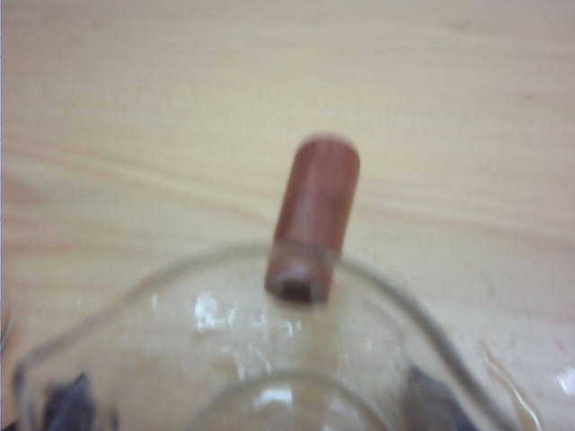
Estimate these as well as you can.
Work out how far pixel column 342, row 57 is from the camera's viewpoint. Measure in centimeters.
I'd say 23 centimeters.
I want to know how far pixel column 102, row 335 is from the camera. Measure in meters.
I'd say 0.12 meters.
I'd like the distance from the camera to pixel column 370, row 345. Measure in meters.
It's roughly 0.11 meters from the lens.
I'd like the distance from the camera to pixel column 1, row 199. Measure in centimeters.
It's about 17 centimeters away.
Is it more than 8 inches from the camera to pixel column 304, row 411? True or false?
False.
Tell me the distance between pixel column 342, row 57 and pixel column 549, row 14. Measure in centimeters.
About 13 centimeters.
